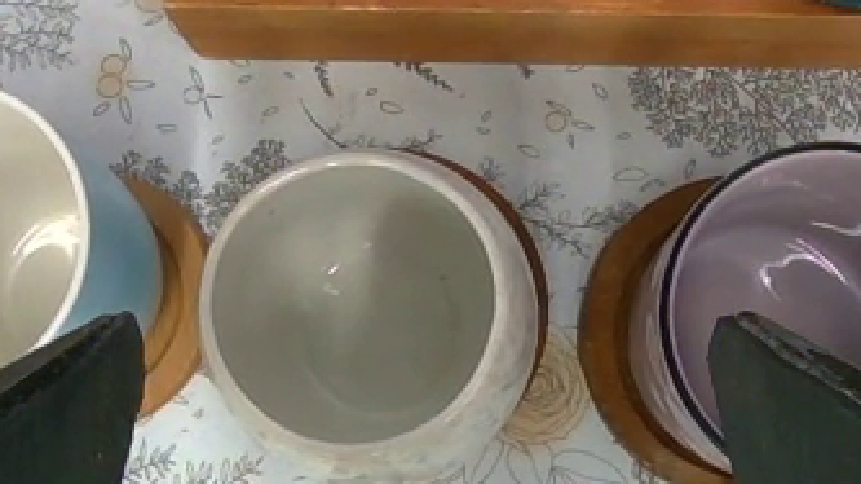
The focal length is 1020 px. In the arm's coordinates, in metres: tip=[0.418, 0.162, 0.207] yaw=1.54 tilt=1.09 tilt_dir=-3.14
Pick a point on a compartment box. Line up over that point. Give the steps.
Compartment box: at (371, 27)
Spot straight below the gripper: (455, 380)
Gap right in the image ≈ -0.030 m
Gap up in the image ≈ 0.118 m
Image right, in the arm's axes = (cos(yaw), sin(yaw)) = (cos(1.54), sin(1.54)) = (0.031, 1.000)
Image up, in the arm's axes = (-sin(yaw), cos(yaw)) = (-1.000, 0.031)
Move = gap right × image right + gap up × image up = -0.030 × (0.031, 1.000) + 0.118 × (-1.000, 0.031) = (-0.119, -0.026) m
New position = tip + move = (0.418, 0.162) + (-0.119, -0.026) = (0.299, 0.136) m
Length of the move = √((-0.119)² + (-0.026)²) = 0.122 m
Lined up to begin with (within 0.02 m)? 0.122 ≥ 0.02, so no
